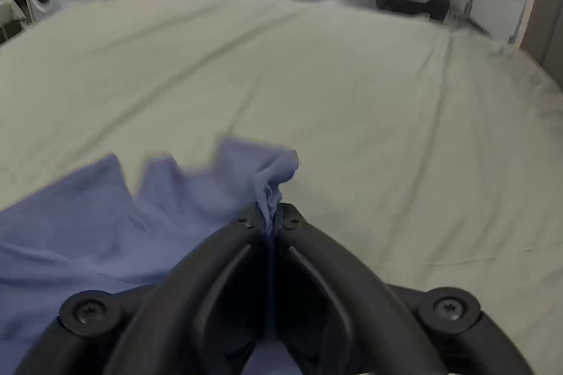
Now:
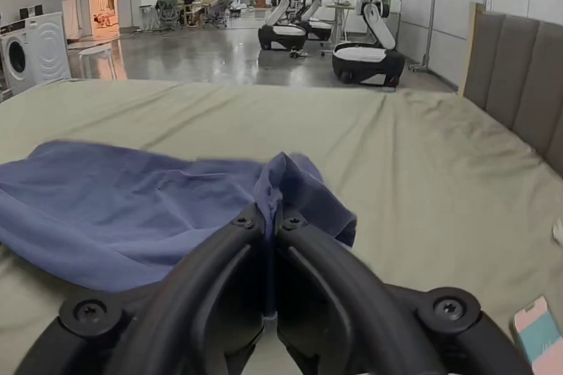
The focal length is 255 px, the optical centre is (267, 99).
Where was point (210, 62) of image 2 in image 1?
out of view
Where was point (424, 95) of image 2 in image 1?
[483, 39]
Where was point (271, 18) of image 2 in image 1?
out of view
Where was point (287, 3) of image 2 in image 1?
out of view
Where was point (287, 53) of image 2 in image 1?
out of view
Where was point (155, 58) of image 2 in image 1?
out of view
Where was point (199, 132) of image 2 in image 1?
[273, 43]
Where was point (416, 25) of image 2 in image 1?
out of view
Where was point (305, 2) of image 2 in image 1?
out of view
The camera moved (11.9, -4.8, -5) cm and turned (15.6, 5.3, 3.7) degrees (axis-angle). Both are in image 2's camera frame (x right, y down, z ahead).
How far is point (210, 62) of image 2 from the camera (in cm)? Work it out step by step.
Match in image 1: out of view, so can't triangulate
Depth ≈ 344.1 cm
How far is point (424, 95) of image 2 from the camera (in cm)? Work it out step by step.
Match in image 1: (483, 39)
Lens distortion: too large to triangulate
Depth ≈ 82.6 cm
